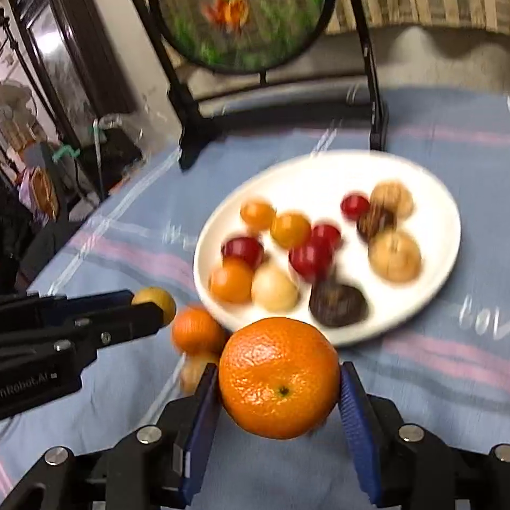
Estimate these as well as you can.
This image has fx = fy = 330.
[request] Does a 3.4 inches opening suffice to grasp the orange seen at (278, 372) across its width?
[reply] Yep
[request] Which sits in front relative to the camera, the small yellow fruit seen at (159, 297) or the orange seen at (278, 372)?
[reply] The orange
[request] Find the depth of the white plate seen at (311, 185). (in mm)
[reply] 378 millimeters
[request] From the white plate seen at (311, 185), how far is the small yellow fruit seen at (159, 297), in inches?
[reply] 10.1 inches
